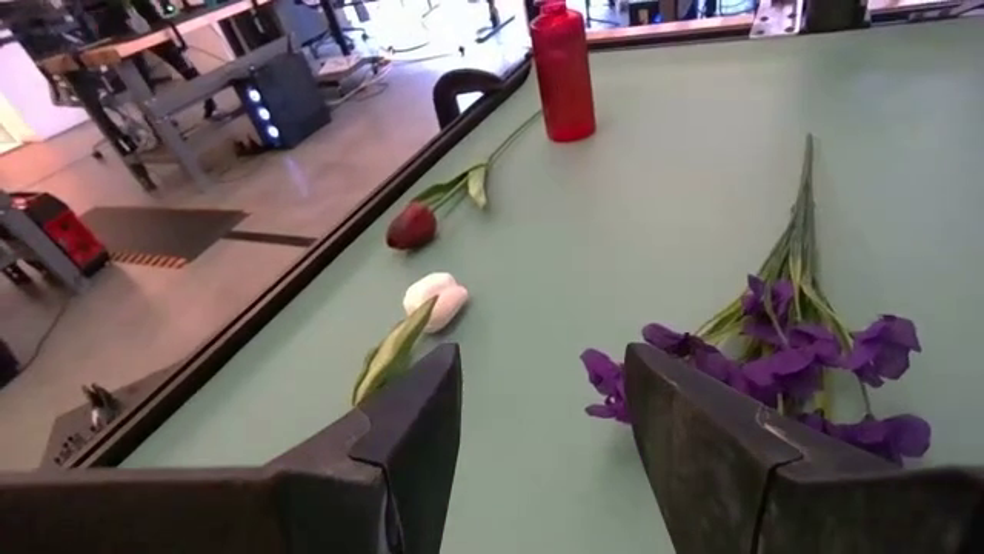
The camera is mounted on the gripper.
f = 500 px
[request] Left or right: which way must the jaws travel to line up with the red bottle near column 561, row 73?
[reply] right
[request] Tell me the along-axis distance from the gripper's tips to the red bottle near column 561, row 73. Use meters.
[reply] 0.413
